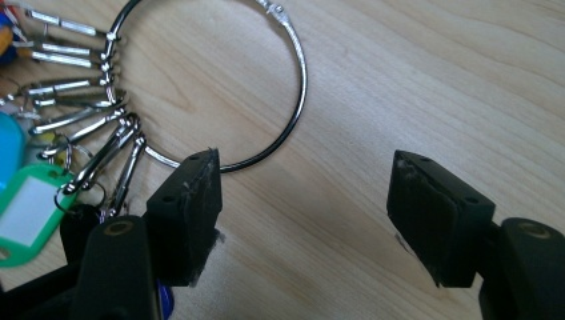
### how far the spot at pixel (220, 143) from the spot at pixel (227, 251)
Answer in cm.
Close to 4.8 centimetres.

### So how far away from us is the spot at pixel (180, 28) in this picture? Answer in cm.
Somewhere near 13.3 centimetres.

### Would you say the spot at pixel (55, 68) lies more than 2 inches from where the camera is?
Yes.

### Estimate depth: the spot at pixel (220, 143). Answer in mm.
Its depth is about 131 millimetres.

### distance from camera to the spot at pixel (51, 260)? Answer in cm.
It's roughly 12.3 centimetres from the lens.

